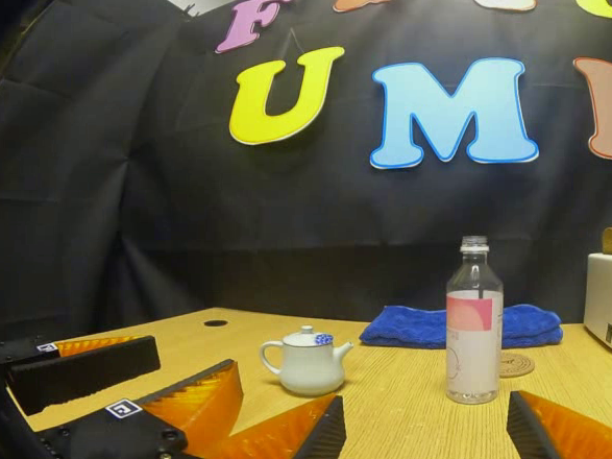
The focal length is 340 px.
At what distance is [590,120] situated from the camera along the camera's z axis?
47.3 centimetres

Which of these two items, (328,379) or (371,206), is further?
(371,206)

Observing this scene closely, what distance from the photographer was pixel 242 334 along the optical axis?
2.039 feet

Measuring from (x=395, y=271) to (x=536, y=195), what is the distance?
0.339m

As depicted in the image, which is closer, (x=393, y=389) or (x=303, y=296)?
(x=393, y=389)

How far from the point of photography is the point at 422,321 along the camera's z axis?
20.95 inches

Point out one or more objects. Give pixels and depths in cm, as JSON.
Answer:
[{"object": "teapot", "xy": [303, 361], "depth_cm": 33.8}, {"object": "folded blue towel", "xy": [416, 327], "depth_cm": 50.9}, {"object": "round coaster", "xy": [516, 365], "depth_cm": 32.6}]

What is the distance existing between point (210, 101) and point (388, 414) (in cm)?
96.3

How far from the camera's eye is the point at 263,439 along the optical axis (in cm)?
10.0

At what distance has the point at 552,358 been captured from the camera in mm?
329

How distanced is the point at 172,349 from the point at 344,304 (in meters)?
0.385

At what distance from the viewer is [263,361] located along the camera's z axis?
0.379 m

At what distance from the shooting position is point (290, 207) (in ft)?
2.526

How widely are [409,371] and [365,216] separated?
0.388 metres

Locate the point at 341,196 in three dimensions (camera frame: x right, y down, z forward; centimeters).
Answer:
(7.5, -8.0, 71.0)

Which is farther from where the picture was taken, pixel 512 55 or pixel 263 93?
pixel 263 93

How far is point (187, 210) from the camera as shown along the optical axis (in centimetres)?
84.6

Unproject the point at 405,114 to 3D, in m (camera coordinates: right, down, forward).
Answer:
(0.197, -0.289, 0.659)
